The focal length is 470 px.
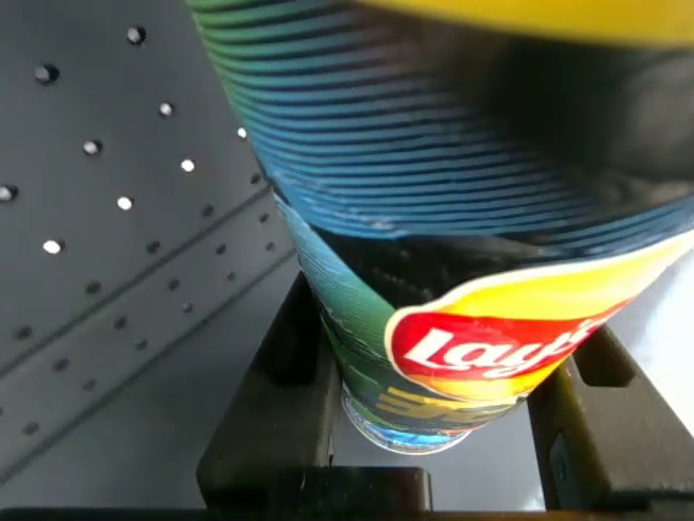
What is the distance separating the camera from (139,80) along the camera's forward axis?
5.83 inches

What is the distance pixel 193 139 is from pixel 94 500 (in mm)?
140

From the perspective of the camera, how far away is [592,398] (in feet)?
0.25

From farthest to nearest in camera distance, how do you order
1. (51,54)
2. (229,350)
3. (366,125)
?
(229,350) → (51,54) → (366,125)

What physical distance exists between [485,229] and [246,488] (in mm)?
49

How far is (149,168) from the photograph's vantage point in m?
0.17

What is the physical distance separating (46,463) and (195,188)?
0.12 metres

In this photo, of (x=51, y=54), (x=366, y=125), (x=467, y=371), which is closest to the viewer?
(x=366, y=125)

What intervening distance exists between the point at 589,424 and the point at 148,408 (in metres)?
0.18

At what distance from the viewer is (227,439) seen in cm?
7.5

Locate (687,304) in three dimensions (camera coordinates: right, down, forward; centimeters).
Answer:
(19.3, 2.5, 25.2)

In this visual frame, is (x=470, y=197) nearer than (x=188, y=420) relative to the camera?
Yes

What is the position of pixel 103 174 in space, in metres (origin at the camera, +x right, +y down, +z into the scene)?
(-0.075, -0.027, 0.156)

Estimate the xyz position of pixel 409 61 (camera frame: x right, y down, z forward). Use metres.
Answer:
(0.005, -0.015, 0.037)

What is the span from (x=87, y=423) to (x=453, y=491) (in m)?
0.15

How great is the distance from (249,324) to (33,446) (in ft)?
0.31

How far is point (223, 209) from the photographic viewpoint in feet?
0.66

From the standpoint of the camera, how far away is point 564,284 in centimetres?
5.2

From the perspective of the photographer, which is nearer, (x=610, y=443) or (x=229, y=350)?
(x=610, y=443)

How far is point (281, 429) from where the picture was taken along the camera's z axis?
7.6cm

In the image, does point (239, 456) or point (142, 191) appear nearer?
point (239, 456)

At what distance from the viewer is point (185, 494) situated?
190mm

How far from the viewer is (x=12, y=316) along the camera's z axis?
15.9cm
